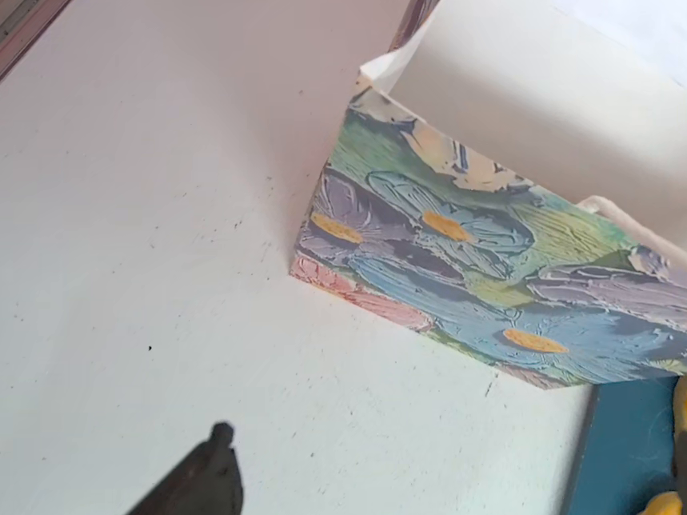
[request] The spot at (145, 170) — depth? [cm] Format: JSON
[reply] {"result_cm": 38.8}
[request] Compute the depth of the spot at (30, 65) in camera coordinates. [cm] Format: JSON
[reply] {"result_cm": 38.9}
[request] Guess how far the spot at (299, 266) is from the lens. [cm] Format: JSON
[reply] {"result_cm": 35.9}
